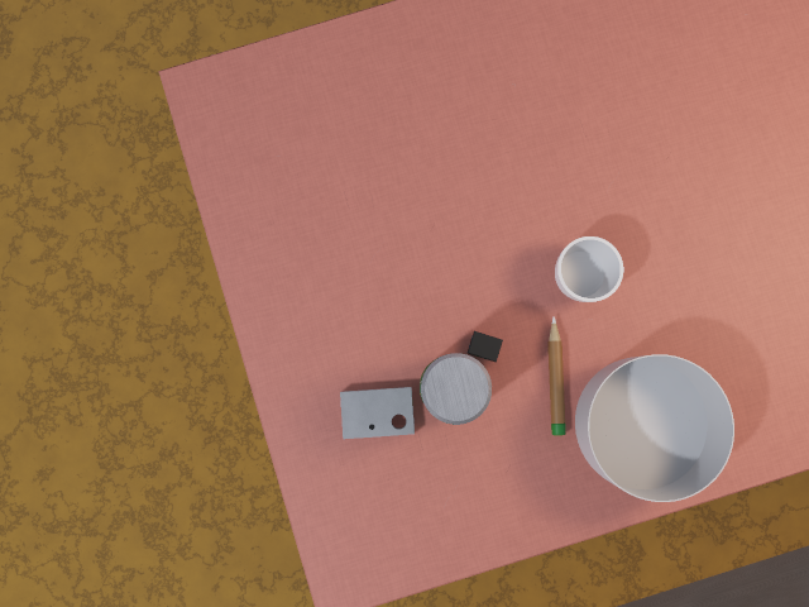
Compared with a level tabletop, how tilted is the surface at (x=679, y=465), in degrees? 0
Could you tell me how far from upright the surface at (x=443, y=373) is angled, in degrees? 90
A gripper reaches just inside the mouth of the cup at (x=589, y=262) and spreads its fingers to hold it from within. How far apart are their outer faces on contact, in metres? 0.07
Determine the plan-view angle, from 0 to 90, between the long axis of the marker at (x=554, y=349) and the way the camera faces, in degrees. 1
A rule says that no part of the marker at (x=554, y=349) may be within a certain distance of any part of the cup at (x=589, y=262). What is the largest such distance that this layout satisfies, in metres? 0.03
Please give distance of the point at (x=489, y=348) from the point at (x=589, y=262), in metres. 0.16
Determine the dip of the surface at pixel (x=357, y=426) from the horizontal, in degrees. 0
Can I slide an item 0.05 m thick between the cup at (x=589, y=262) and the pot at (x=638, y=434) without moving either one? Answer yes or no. Yes
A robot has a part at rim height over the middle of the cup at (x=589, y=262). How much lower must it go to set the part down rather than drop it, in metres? 0.05
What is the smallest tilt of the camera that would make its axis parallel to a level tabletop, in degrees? 85
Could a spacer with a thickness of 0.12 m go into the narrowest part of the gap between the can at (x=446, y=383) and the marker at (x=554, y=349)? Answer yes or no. No
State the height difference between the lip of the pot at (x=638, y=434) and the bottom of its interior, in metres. 0.07
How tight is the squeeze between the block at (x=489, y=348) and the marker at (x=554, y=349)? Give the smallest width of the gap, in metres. 0.05
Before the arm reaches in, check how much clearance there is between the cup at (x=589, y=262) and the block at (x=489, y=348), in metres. 0.09
